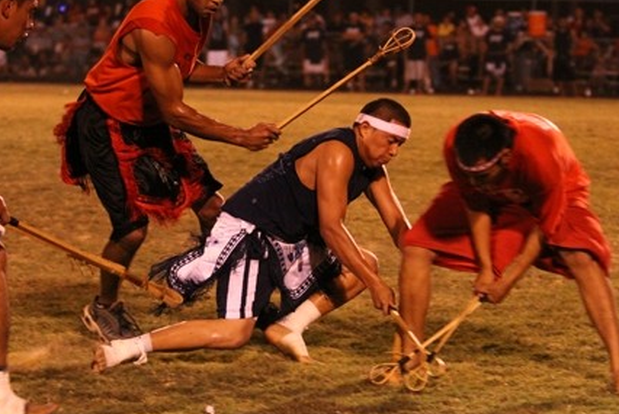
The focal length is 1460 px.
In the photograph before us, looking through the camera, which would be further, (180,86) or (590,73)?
(590,73)

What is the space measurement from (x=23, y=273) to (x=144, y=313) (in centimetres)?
139

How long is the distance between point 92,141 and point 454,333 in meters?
2.18

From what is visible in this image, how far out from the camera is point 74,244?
10.4 m

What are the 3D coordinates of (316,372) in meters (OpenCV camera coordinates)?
(0.03, 0.79, 6.94)

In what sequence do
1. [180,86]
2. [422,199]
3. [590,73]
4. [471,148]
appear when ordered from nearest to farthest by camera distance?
[471,148] → [180,86] → [422,199] → [590,73]

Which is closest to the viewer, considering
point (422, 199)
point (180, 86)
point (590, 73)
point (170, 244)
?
point (180, 86)

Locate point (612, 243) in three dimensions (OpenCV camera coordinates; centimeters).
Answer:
(223, 27, 1072)

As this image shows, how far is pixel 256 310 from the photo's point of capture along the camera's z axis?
6.86 metres

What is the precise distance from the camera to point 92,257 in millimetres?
6976

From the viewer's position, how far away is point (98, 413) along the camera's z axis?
6214mm

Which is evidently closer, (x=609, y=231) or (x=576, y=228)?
(x=576, y=228)

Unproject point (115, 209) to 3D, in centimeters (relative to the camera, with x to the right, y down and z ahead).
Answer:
(-104, 2, 781)

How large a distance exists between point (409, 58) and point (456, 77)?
4.29ft

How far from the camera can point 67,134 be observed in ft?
26.3

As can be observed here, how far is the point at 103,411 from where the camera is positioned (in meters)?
6.24

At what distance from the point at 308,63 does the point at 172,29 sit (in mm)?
23067

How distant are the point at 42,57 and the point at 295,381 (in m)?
26.0

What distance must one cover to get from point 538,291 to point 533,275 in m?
0.55

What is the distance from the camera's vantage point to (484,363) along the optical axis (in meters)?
7.11

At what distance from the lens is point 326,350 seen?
7420 mm

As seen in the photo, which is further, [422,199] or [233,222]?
[422,199]

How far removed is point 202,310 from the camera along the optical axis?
8.37m
